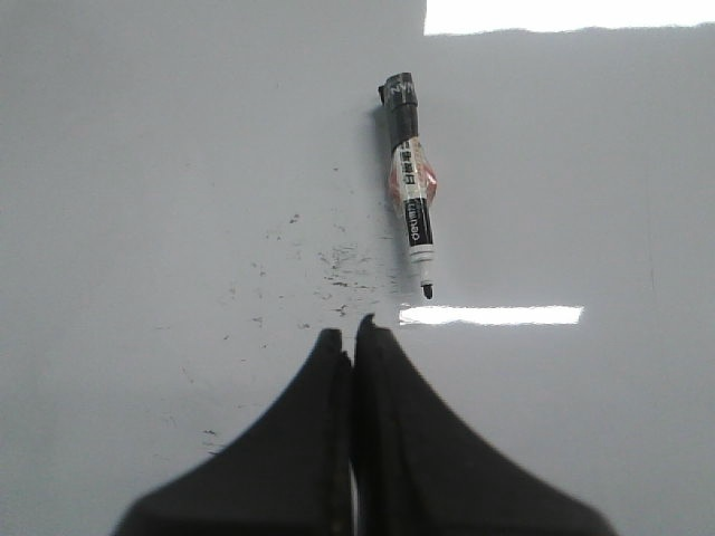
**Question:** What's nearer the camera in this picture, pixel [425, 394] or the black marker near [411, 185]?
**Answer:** pixel [425, 394]

